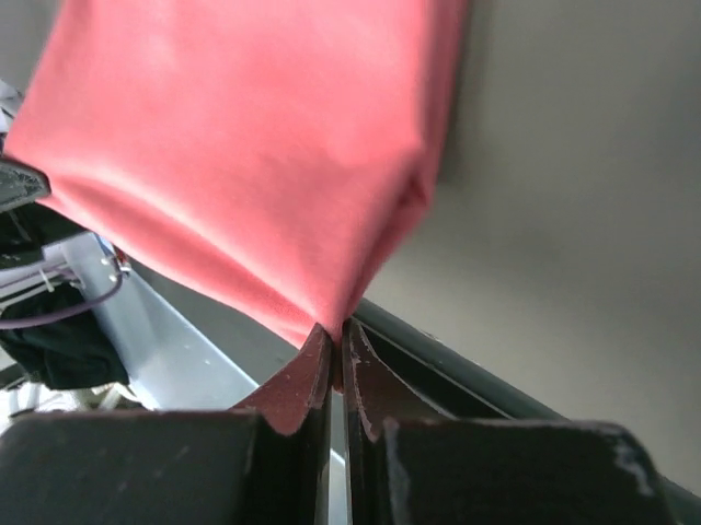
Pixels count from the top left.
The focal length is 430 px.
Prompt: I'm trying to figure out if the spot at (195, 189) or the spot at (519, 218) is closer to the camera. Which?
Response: The spot at (519, 218)

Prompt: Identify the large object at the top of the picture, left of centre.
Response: It is a piece of salmon-pink cloth.

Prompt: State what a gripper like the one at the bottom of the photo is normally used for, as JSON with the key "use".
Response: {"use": "grasping and holding objects"}

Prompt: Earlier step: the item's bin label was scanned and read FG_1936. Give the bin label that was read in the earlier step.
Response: FG_1936

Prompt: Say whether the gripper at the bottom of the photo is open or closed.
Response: Closed, pinching something

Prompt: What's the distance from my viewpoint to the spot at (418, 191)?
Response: 5.9 in

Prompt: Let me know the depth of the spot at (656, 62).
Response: 4.1 in

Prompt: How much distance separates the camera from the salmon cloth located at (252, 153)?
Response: 6.9 in

